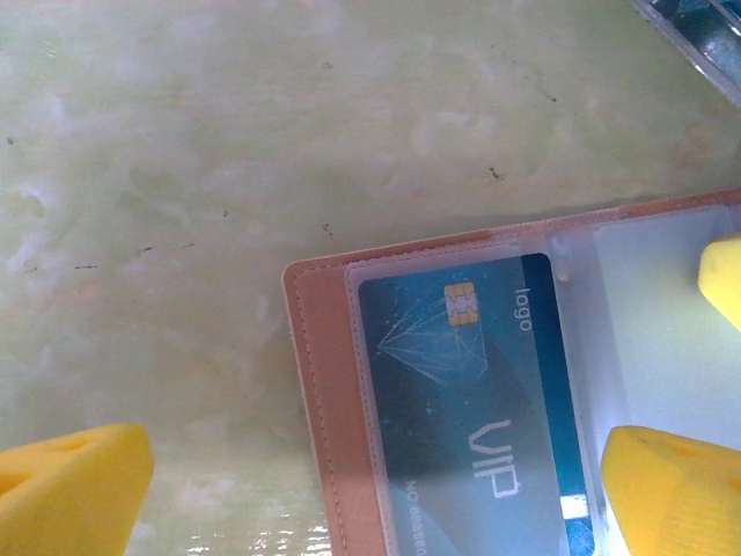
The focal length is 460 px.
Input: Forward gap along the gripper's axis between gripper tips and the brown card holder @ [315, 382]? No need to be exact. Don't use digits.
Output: Three centimetres.
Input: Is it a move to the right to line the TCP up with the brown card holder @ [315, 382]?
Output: No.
